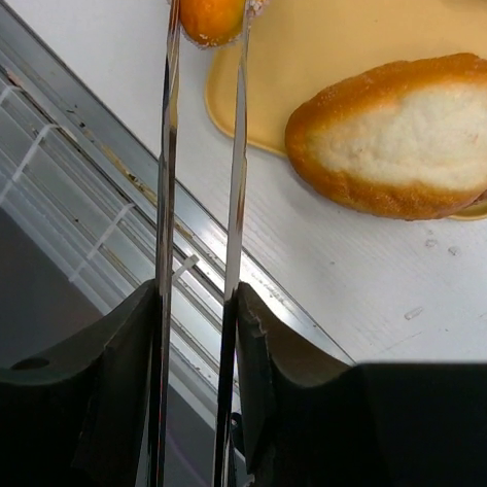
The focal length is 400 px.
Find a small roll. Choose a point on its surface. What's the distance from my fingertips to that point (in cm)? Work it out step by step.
Where the fingertips would meet: pixel (197, 290), depth ≈ 14.9 cm
Small roll: pixel (421, 139), depth ≈ 20.9 cm
Ahead = object depth - fingertip depth = 20.9 - 14.9 = 6.0 cm
Right of the fingertips ≈ 11.4 cm
Down from the fingertips ≈ -7.2 cm
Distance = sqrt(ahead^2 + right^2 + down^2) = sqrt(6.0^2 + 11.4^2 + (-7.2)^2) = 14.8 cm
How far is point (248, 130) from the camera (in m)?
0.296
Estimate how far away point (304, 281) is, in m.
0.310
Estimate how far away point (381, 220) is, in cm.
28.8
